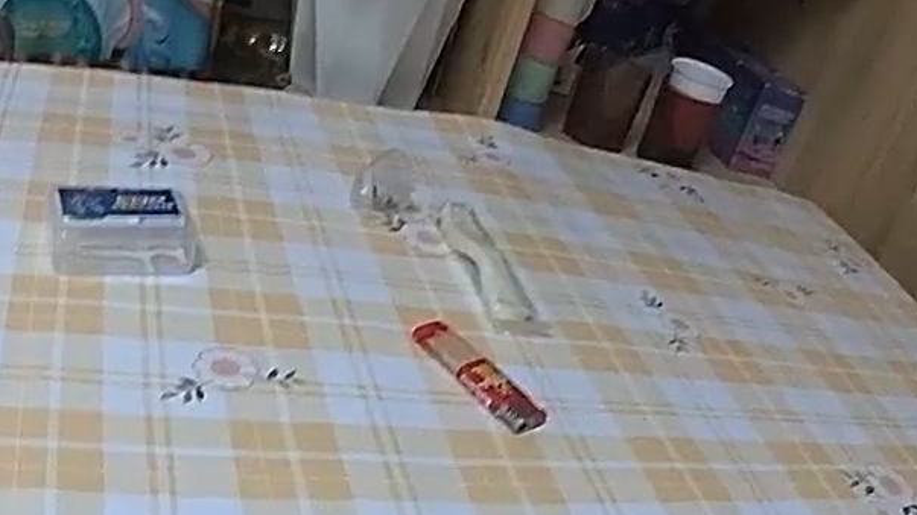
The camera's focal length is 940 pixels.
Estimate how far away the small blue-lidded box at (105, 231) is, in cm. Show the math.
True size ≈ 7.7 cm
Opposite edges: (53, 231), (196, 231)
Apparent size = 196 - 53 = 143 px
Depth = focal length · true size / apparent size = 940 · 7.7 / 143 = 50.6 cm
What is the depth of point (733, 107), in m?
0.988
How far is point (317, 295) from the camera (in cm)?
51.7
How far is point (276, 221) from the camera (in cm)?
57.1
